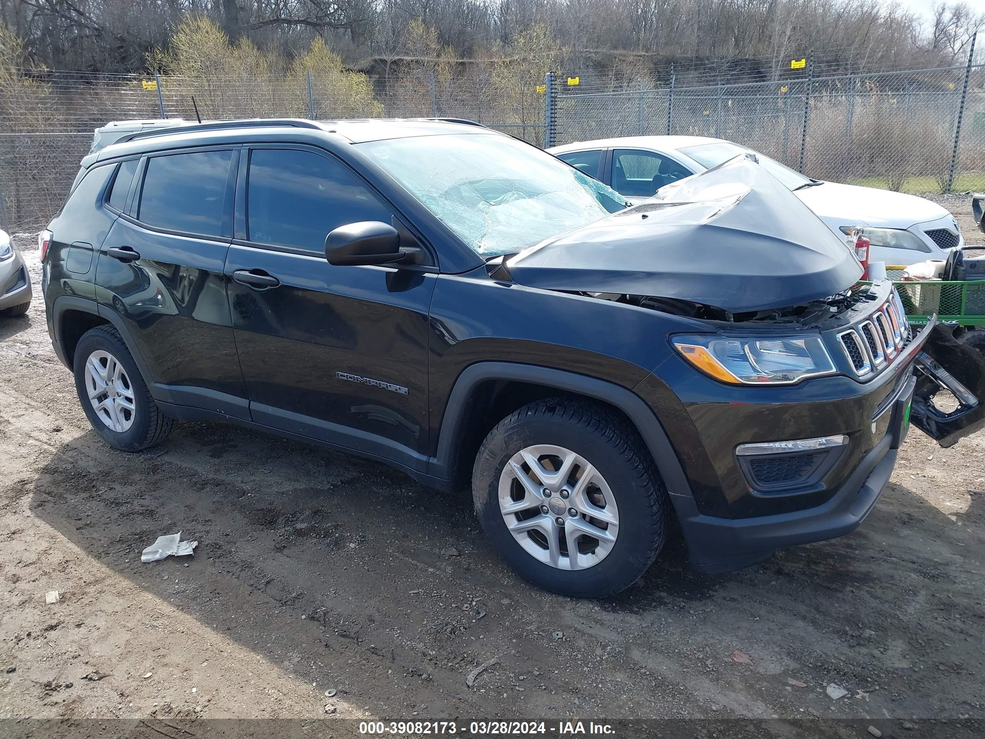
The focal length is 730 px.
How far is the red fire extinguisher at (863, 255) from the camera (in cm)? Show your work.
Endpoints: (863, 236), (862, 279)
Real span ≈ 23.4 cm
Apparent span = √((863 - 862)² + (279 - 236)²) = 43 px
Distance from the camera = focal length × real span / apparent span = 730 × 23.4 / 43 = 397.3 cm
